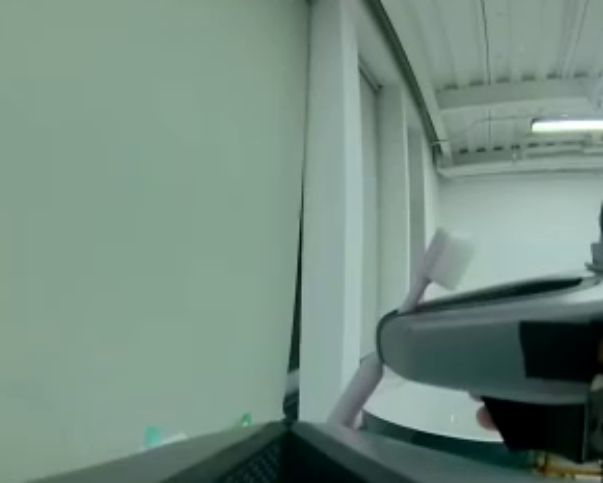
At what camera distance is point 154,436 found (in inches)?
15.16

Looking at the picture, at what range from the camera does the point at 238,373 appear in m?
0.971

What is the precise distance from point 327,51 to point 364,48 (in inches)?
27.56

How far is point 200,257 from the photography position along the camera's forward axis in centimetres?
84.9

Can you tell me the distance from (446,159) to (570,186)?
1556mm

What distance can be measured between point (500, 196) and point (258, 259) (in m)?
3.614

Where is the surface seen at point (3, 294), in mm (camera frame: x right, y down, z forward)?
(-515, 79, 411)

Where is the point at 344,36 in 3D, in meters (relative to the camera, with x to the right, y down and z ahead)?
(0.205, -0.981, 1.381)

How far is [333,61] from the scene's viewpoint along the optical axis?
1368mm

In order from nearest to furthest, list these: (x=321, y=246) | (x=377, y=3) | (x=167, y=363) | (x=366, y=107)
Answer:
(x=167, y=363) → (x=321, y=246) → (x=377, y=3) → (x=366, y=107)

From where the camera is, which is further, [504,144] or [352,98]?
[504,144]

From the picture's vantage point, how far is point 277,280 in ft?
3.910

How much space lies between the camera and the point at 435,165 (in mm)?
3726

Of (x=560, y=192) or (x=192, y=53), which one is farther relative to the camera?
(x=560, y=192)

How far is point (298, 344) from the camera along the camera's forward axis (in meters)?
1.371

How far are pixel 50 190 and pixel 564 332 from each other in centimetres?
71.0

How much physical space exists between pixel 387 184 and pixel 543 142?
2.561 m

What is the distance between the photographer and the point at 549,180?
3.243 meters

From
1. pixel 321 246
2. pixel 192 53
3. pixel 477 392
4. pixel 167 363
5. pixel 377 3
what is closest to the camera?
pixel 477 392

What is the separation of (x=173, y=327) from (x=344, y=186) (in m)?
0.859

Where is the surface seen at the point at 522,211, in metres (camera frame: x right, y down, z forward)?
(2.659, -0.413, 3.380)

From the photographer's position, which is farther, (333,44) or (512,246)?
(512,246)

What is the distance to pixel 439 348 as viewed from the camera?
105 millimetres
